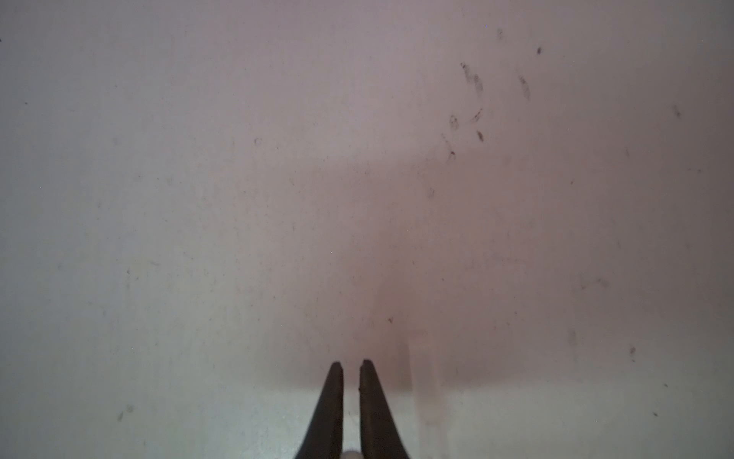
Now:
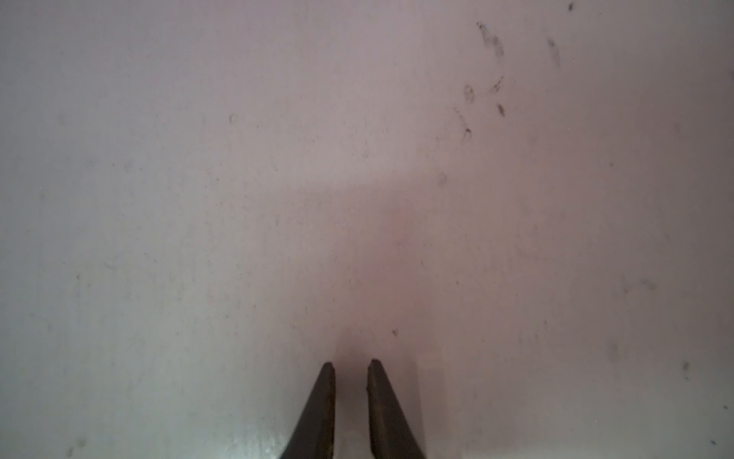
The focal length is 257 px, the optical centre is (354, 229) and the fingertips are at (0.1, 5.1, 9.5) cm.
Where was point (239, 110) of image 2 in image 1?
[260, 133]
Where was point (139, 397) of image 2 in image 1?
[178, 372]
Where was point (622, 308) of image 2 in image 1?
[579, 302]
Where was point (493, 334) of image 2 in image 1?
[472, 322]
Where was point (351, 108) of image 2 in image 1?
[356, 133]
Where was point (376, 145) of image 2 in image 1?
[376, 164]
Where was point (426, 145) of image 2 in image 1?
[417, 165]
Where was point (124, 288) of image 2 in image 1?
[166, 281]
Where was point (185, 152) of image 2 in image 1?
[217, 168]
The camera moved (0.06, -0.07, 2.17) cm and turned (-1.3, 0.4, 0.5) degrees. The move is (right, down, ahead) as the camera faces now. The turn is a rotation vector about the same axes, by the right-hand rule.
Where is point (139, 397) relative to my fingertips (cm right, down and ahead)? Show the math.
In image 1: (178, 372)
Lens distortion: small
Corrected for the turn = (178, 372) rotated by (1.3, -0.4, -0.5) degrees = (179, 367)
Disparity in x = 179 - 139 = 40 px
Pixels from centre = 179 - 354 = -175 px
Depth = (focal length * move right - pixels from centre * move ahead) / disparity = (257 * 0.06 - (-175) * 2.17) / 40 = (15.42 - (-379.75)) / 40 = 395.17 / 40 = 9.9 cm
Right of the camera: about -8.3 cm
Down from the camera: about 6.1 cm
From the fingertips = (right, down, depth) - fingertips = (-8.3, 6.1, 9.9) - (0.1, 5.1, 9.5) = (-8.4, 1.0, 0.4) cm
Between the fingers? no
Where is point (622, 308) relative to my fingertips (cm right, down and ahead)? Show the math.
In image 1: (579, 302)
Lens distortion: small
Corrected for the turn = (579, 302) rotated by (1.3, -0.4, -0.5) degrees = (575, 293)
Disparity in x = 575 - 622 = -47 px
Pixels from centre = 575 - 354 = 221 px
Depth = (focal length * move right - pixels from centre * move ahead) / disparity = (257 * 0.06 - 221 * 2.17) / (-47) = (15.42 - 479.57) / (-47) = -464.15 / (-47) = 9.9 cm
Right of the camera = (x - centre x) * depth / focal length = (622 - 354) * 9.9 / 257 = 10.3 cm
Down from the camera = (y - centre y) * depth / focal length = (308 - 229) * 9.9 / 257 = 3.0 cm
From the fingertips = (right, down, depth) - fingertips = (10.3, 3.0, 9.9) - (0.1, 5.1, 9.5) = (10.2, -2.1, 0.4) cm
Between the fingers? no
